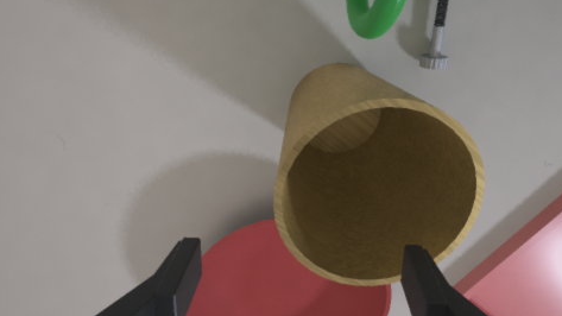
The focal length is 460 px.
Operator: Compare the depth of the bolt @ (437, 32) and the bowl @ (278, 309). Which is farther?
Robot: It's the bowl.
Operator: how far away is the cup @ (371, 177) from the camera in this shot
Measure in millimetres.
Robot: The camera is 237 millimetres from the cup @ (371, 177).
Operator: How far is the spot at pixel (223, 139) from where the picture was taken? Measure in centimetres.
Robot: Its depth is about 26.4 centimetres.
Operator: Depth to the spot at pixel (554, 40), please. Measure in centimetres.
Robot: Around 24.9 centimetres.
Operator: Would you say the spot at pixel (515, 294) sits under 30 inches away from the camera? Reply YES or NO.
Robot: YES
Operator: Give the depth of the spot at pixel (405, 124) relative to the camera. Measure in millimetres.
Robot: Roughly 223 millimetres.
